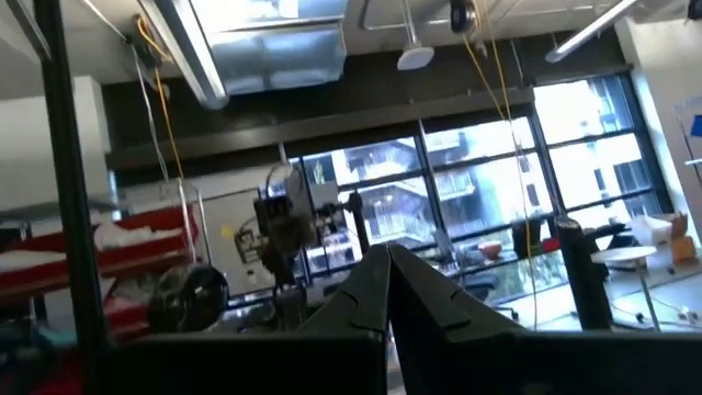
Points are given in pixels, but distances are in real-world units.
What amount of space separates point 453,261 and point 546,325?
45.80 inches

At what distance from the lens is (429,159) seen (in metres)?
4.156

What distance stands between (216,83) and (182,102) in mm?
678

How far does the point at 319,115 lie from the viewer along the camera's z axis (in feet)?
12.018

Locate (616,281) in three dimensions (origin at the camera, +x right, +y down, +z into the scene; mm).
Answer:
(2716, 879, 3691)

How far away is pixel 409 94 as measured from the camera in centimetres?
398.6

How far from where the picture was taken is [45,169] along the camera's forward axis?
8.697 ft

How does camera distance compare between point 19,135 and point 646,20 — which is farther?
point 646,20

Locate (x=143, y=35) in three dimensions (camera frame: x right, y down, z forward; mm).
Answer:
(-1673, -1260, 2732)

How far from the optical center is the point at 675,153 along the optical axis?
13.770 feet

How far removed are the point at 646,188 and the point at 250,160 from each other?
4995 millimetres

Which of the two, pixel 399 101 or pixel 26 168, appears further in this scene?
pixel 399 101

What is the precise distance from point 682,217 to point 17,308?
20.982ft

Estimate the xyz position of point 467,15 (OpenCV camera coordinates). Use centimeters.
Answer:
(104.2, -172.8, 335.4)

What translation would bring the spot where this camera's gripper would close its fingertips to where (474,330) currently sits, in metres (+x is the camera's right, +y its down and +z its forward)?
(0.008, 0.003, -0.052)

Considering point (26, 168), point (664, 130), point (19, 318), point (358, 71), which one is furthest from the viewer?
point (664, 130)

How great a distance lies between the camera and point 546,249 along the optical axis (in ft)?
8.646

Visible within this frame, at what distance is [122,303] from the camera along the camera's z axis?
212.4cm

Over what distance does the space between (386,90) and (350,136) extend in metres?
0.646

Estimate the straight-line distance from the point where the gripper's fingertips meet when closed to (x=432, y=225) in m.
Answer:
4.096

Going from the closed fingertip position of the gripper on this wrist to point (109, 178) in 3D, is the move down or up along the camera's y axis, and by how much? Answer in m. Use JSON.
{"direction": "up", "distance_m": 0.179}

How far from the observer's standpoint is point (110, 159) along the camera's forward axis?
9.884 ft

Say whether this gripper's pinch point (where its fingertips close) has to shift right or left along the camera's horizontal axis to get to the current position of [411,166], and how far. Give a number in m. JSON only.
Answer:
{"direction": "right", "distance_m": 0.609}

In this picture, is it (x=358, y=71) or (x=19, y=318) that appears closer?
(x=19, y=318)

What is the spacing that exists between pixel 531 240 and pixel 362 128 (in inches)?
78.77

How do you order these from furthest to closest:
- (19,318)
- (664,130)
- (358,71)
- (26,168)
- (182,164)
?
1. (664,130)
2. (358,71)
3. (182,164)
4. (26,168)
5. (19,318)

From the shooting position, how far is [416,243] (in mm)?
4023
